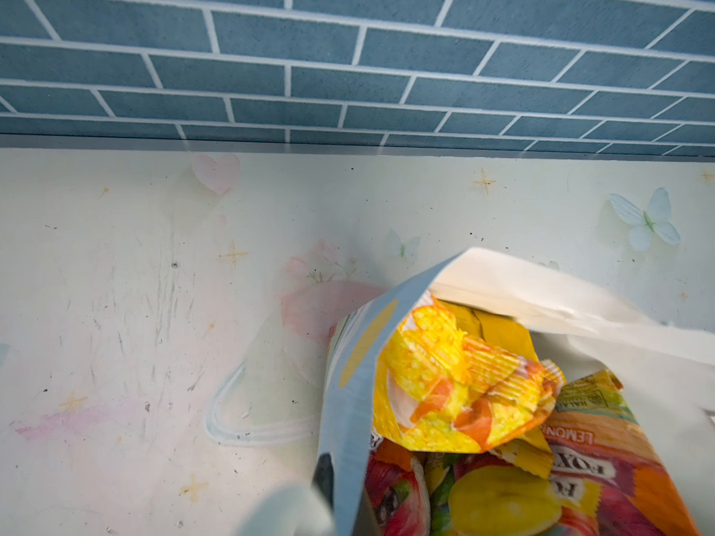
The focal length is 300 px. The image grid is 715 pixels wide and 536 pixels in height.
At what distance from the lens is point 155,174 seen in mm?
326

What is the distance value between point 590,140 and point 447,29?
316mm

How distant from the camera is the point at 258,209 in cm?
34.3

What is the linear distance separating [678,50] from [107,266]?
605 mm

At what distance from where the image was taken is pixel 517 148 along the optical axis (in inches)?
18.60

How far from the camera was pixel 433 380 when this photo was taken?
14.0 cm

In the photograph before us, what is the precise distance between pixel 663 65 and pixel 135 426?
63.2 cm

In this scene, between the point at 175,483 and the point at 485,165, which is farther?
the point at 485,165

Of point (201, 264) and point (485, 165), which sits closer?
point (201, 264)

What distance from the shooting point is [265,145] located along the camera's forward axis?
0.379 meters

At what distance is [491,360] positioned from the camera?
14.7 cm

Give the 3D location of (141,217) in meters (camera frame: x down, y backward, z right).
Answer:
(-0.050, -0.312, -0.234)

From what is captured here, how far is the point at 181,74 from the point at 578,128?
1.595ft

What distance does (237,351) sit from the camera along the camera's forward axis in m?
0.300

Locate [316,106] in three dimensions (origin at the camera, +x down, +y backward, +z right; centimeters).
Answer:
(-16.6, -34.6, -4.9)

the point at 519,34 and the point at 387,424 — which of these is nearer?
the point at 387,424

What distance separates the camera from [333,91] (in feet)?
1.080

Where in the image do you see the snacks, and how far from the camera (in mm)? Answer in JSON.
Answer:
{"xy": [450, 395], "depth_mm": 140}
